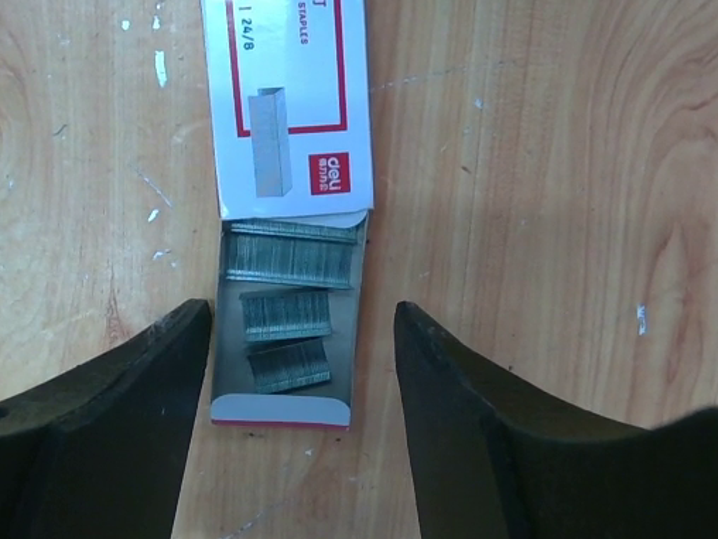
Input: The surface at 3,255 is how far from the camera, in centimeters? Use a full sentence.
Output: The surface at 3,255 has a depth from the camera of 14.2 cm.
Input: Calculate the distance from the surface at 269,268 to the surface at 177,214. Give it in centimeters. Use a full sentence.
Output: The segment joining the surface at 269,268 and the surface at 177,214 has a length of 2.9 cm.
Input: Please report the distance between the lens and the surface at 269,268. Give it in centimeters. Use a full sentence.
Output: Relative to the camera, the surface at 269,268 sits at a depth of 14.7 cm.
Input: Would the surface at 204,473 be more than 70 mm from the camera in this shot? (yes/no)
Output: Yes
